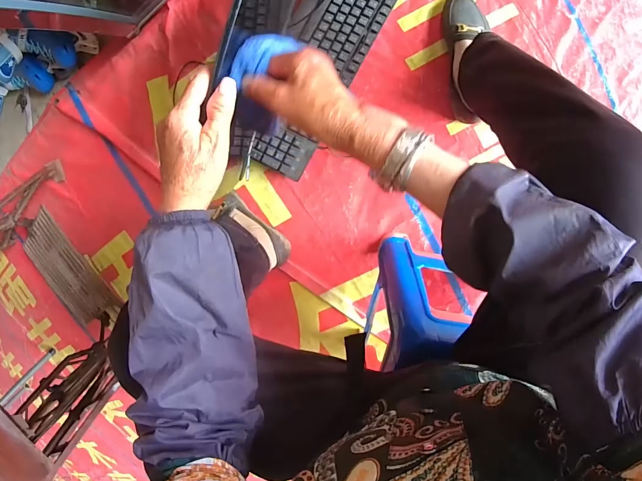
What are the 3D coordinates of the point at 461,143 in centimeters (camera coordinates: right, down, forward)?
(27.3, -18.5, 67.1)

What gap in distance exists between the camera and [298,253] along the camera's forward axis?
79.6 cm

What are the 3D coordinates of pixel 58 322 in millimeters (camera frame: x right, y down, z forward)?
(-902, 297, 1038)

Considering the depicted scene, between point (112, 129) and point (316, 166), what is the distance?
1.531 feet

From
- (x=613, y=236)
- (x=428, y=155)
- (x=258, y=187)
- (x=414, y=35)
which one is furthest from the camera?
(x=258, y=187)

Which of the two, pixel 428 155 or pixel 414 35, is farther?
pixel 414 35

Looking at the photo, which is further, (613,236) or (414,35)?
(414,35)

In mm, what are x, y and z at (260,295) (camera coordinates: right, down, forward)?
(-136, 125, 828)

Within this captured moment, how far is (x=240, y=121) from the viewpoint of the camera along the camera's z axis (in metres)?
0.659

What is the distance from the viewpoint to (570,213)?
8.06 inches

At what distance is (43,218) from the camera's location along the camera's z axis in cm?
77.6

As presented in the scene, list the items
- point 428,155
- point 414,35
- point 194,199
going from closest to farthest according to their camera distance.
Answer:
1. point 428,155
2. point 194,199
3. point 414,35

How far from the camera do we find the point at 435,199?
0.883 ft

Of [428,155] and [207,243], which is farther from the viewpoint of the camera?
[207,243]

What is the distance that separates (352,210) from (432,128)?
0.227m

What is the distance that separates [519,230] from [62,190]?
1011 mm

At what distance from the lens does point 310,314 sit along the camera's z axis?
0.868 metres

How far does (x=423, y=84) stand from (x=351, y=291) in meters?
0.454

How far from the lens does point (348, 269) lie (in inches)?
31.36

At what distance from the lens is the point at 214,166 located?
0.293m

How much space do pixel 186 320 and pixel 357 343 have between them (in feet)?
0.675

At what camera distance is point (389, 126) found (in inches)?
10.88

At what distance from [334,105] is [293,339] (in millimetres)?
678
